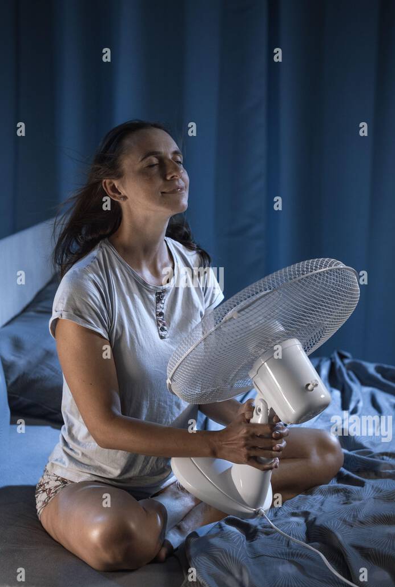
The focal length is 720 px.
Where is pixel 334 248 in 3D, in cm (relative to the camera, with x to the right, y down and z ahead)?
(55, -18, 293)

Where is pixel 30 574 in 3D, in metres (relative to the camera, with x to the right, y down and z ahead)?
(-0.30, 0.50, 1.26)

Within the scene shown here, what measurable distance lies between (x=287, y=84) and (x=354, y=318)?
3.17ft

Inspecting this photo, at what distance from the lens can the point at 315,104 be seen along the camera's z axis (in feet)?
9.44

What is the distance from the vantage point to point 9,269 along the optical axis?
2.31 meters

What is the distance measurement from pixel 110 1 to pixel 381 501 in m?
2.11

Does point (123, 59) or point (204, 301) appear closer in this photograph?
point (204, 301)

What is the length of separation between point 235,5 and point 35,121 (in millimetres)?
889

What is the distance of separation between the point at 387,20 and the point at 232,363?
2101 millimetres

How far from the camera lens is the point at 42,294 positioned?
242 cm

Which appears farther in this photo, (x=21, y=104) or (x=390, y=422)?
(x=21, y=104)

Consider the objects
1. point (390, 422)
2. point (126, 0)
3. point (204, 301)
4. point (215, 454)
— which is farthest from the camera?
point (126, 0)

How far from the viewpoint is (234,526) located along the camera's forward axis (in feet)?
4.52

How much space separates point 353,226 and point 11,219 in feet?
4.49

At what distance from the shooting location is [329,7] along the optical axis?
2790mm

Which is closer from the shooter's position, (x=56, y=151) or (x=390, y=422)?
(x=390, y=422)

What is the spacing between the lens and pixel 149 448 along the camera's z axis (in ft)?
4.36

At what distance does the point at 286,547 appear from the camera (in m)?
1.30

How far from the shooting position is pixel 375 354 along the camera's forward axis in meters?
2.97

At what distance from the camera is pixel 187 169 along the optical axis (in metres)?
2.82

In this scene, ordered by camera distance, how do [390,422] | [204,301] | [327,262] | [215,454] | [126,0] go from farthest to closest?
[126,0], [390,422], [204,301], [215,454], [327,262]

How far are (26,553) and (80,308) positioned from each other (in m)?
0.46

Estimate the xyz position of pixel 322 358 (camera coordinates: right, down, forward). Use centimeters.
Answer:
(42, 22, 241)
